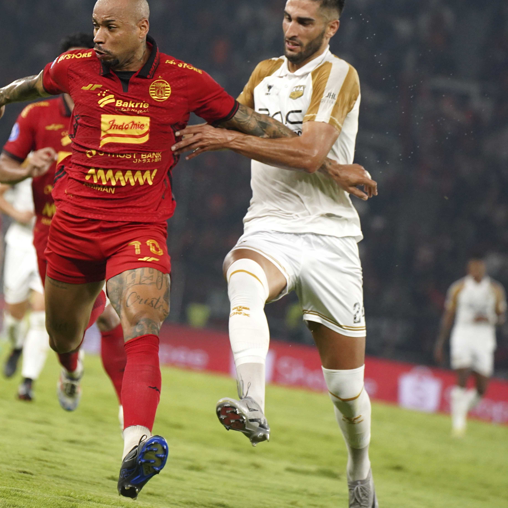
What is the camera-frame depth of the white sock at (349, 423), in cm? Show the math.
Opposite edges: (343, 369), (362, 479)
Physical size across the line of sight ~ 37.2 cm
Apparent size = sqrt((362 - 343)**2 + (479 - 369)**2) = 112 px
Focal length ~ 6020 px
Depth = focal length * physical size / apparent size = 6020 * 37.2 / 112 = 1999.5 cm
